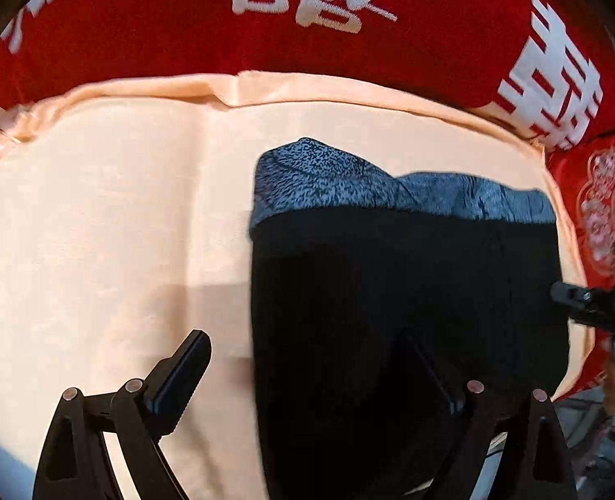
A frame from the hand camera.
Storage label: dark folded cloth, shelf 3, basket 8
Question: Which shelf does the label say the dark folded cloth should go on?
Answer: The label says it should go on shelf 3.

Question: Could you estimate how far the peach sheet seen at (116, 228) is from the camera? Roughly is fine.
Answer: 175 millimetres

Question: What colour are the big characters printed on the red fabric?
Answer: White

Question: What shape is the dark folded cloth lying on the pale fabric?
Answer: It is roughly rectangular, with an uneven top edge.

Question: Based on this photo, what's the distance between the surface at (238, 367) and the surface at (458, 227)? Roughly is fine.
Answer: 188 millimetres

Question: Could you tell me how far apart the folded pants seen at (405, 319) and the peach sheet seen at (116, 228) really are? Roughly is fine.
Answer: 229 millimetres

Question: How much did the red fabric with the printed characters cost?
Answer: The photo can't tell me what the red fabric cost.

